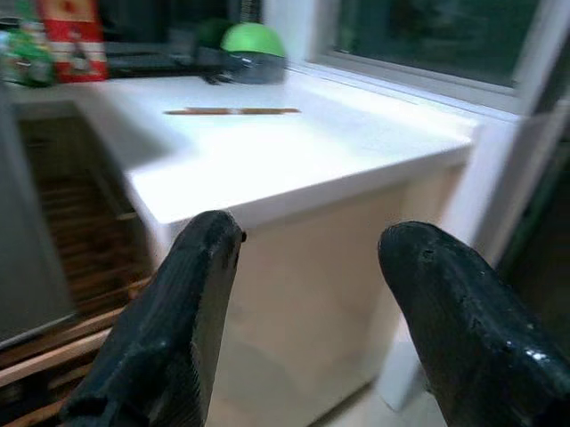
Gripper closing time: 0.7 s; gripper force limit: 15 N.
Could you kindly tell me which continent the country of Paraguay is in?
Paraguay is in South America.
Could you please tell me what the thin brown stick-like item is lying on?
A white countertop
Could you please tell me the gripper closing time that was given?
The gripper closing time given is 0.7 s.
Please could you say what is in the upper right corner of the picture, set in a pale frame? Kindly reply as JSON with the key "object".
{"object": "window"}
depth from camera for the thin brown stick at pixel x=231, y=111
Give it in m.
0.612 meters
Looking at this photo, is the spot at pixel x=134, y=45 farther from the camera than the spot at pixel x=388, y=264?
yep
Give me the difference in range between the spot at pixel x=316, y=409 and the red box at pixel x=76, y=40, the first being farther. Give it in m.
0.129 meters
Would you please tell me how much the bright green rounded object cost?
Sorry, the photo can't show its price.
